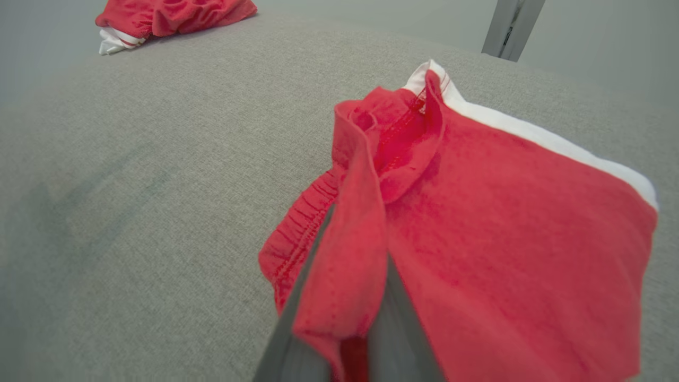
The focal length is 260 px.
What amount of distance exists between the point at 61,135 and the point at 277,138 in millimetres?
238

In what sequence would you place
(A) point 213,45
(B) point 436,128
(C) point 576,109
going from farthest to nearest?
(A) point 213,45 > (C) point 576,109 > (B) point 436,128

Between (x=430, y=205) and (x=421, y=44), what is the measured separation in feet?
0.876

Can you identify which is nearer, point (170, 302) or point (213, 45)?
point (170, 302)

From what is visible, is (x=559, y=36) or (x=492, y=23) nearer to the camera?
(x=559, y=36)

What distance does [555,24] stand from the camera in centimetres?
45.0

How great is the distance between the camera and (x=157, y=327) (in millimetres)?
143

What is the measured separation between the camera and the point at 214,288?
0.150 metres

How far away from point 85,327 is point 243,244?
107mm

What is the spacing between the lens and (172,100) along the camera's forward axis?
0.262 meters

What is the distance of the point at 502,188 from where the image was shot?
12.3 cm

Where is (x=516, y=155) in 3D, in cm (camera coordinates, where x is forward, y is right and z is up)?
(13.4, 9.2, 1.7)

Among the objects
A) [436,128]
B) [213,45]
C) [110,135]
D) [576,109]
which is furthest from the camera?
[213,45]

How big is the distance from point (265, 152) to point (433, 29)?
556 millimetres

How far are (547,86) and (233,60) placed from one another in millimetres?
333

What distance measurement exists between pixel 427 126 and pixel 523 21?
522mm

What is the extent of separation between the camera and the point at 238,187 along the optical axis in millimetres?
188

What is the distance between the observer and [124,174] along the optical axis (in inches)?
8.27

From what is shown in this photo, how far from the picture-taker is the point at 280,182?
0.187m

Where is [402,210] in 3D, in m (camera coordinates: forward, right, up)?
(0.120, 0.029, -0.010)

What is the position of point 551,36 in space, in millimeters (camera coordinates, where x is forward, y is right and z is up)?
(465, 392, 280)

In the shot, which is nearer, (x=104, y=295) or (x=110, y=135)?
(x=104, y=295)

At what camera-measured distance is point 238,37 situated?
0.347 meters
